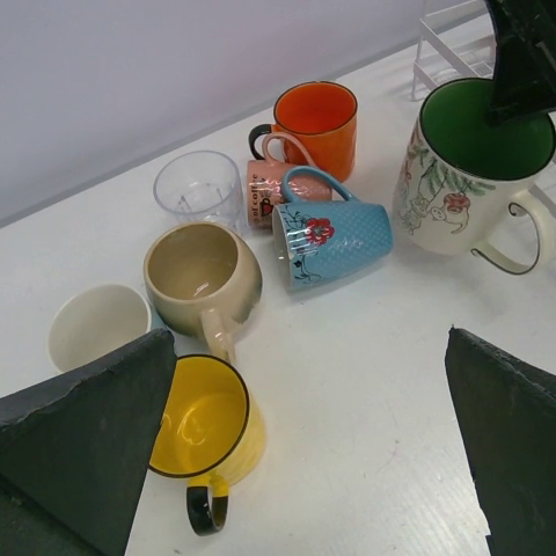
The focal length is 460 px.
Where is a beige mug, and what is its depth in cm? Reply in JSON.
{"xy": [200, 271], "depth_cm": 43.1}
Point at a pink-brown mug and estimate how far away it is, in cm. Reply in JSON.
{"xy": [265, 174], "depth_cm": 45.8}
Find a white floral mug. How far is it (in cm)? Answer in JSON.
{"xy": [455, 150], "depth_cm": 39.3}
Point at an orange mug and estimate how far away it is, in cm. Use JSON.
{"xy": [316, 110], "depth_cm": 52.1}
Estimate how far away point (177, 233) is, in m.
0.405
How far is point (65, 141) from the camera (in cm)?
54.3
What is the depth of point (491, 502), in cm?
11.0
